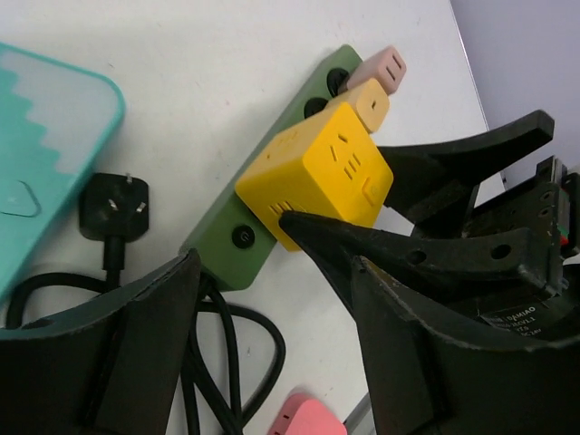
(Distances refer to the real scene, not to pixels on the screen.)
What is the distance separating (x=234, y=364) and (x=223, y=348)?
1.4cm

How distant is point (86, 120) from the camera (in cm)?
16.6

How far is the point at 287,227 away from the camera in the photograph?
196 millimetres

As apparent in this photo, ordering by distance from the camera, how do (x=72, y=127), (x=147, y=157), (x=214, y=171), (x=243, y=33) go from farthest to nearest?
(x=243, y=33), (x=214, y=171), (x=147, y=157), (x=72, y=127)

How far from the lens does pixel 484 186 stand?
544 millimetres

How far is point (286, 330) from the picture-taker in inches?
10.98

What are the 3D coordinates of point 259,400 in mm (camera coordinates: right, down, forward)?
(-21, 128, 250)

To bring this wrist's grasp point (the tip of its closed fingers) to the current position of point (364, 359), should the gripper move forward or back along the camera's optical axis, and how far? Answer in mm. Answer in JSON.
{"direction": "back", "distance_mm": 26}

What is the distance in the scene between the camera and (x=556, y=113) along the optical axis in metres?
0.580

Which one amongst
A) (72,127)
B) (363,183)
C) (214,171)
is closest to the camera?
(72,127)

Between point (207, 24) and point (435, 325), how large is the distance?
27.3 centimetres

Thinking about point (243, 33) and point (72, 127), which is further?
point (243, 33)

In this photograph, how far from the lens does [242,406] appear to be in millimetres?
246

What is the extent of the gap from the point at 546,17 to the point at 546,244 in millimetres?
602

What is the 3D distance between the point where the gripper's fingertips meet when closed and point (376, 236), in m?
0.052

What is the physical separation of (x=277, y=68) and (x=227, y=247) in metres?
0.172

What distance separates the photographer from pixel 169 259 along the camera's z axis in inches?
8.98

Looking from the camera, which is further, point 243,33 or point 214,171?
point 243,33

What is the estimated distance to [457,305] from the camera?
14.4 centimetres

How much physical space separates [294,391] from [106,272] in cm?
17.1

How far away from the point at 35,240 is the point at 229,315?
0.122 meters

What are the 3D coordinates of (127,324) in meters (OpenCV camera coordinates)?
(-0.039, 0.025, 0.085)

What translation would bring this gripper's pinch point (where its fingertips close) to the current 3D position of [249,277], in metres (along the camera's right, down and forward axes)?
(-0.020, 0.021, 0.089)

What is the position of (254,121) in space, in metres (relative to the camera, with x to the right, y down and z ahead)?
(-0.028, -0.079, 0.284)

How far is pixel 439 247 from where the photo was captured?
150 mm

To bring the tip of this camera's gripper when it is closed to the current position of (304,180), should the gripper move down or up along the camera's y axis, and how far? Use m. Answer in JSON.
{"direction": "up", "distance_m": 0.037}
